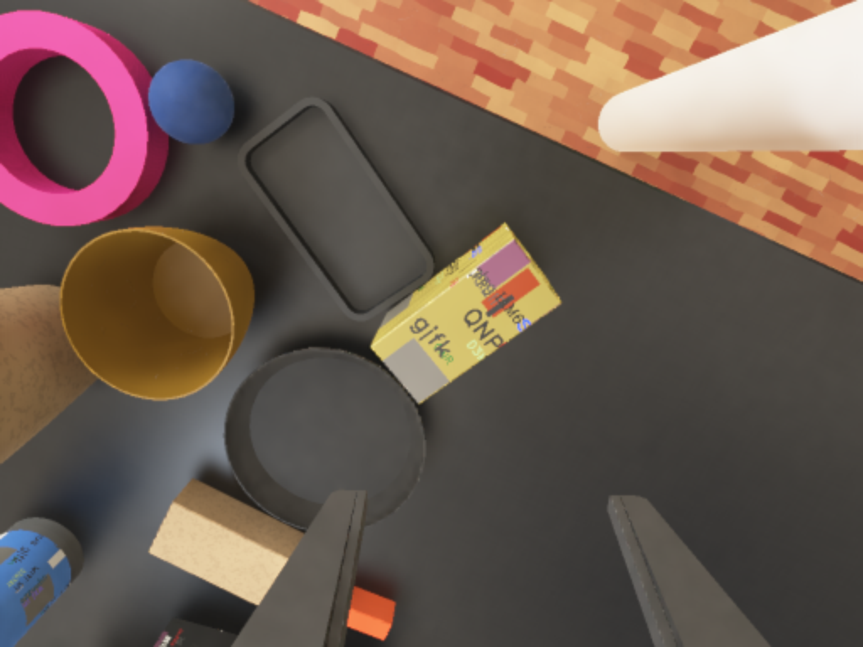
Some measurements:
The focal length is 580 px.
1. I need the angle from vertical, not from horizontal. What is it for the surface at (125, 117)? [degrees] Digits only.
90
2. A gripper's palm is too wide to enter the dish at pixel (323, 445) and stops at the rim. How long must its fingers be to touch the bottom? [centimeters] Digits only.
1.6
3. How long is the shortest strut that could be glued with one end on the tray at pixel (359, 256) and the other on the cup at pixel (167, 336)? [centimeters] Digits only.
3.1
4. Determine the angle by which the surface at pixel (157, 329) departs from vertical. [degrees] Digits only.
17
